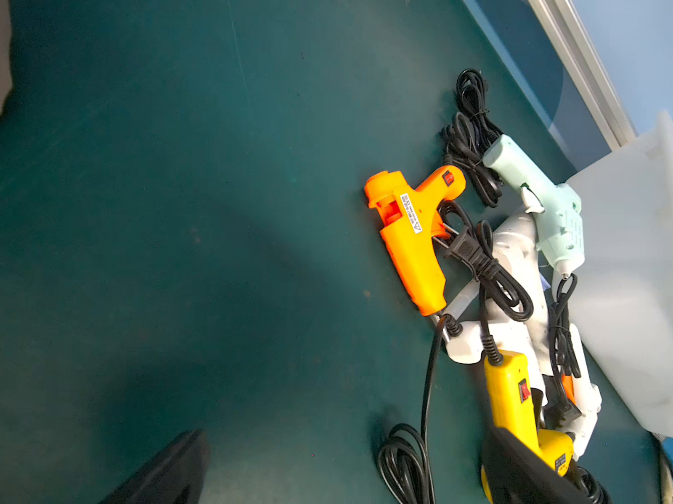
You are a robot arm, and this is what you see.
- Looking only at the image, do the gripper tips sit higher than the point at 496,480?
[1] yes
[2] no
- 1
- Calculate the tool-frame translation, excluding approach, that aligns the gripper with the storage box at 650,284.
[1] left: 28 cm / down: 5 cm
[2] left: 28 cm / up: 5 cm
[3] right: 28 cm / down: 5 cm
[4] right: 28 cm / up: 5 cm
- 3
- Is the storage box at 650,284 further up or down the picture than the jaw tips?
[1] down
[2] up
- 2
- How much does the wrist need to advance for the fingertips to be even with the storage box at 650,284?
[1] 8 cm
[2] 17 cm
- 2
